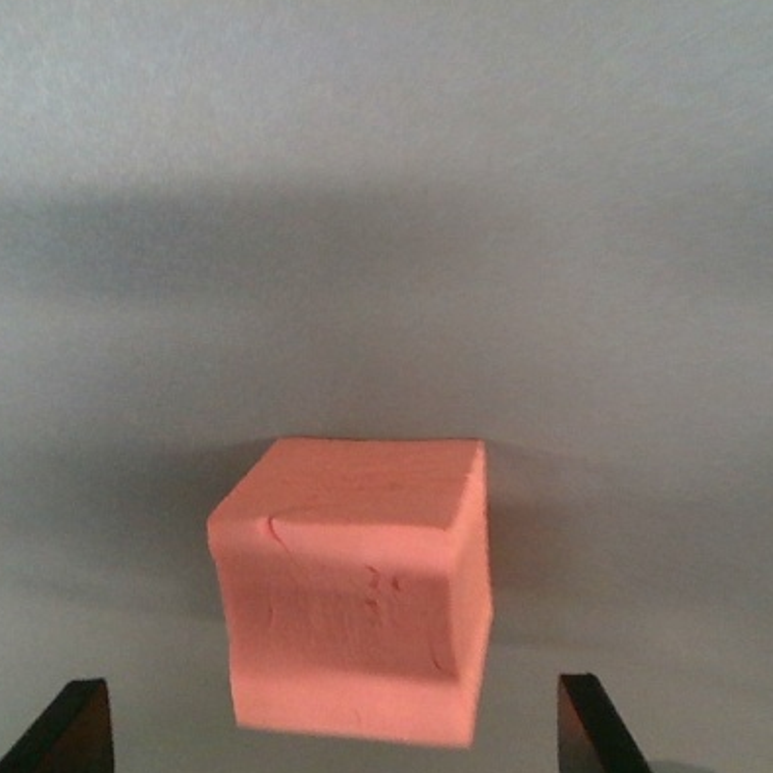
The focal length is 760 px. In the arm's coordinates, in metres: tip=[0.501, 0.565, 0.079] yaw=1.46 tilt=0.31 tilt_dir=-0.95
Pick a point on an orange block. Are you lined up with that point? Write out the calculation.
Orange block: pixel (356, 591)
Spot straight below the gripper: (349, 655)
Offset right in the image ~ 0.002 m
Offset up in the image ~ 0.017 m
Image right, in the arm's axes = (cos(yaw), sin(yaw)) = (cos(1.46), sin(1.46)) = (0.111, 0.994)
Image up, in the arm's axes = (-sin(yaw), cos(yaw)) = (-0.994, 0.111)
Move = offset right * image right + offset up * image up = 0.002 * (0.111, 0.994) + 0.017 * (-0.994, 0.111) = (-0.017, 0.004) m
New position = tip + move = (0.501, 0.565) + (-0.017, 0.004) = (0.484, 0.569) m
Length of the move = sqrt((-0.017)**2 + 0.004**2) = 0.017 m
Lined up (within 0.02 m)? 0.017 < 0.02, so yes
